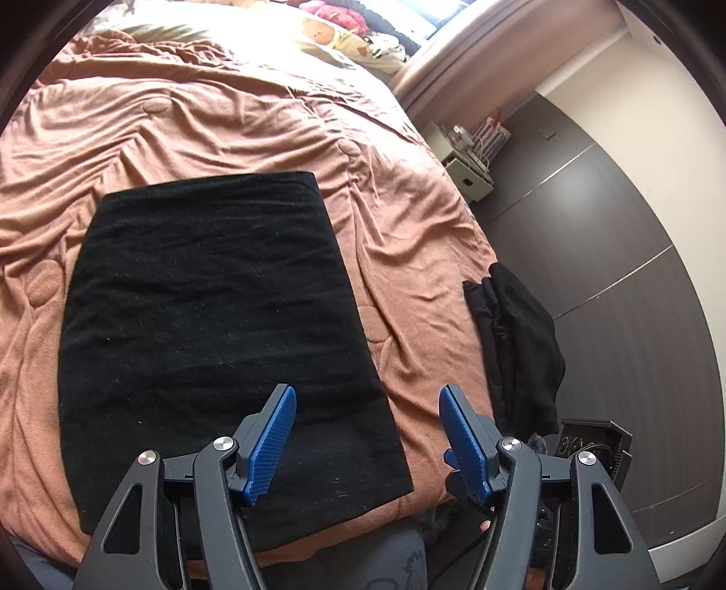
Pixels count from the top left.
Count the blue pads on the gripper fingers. There are two blue pads.
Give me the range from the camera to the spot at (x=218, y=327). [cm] 16.3
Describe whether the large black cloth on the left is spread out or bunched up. Spread out flat
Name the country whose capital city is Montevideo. Montevideo is the capital of Uruguay.
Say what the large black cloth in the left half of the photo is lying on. It is lying on a wrinkled pinkish-brown bed cover.
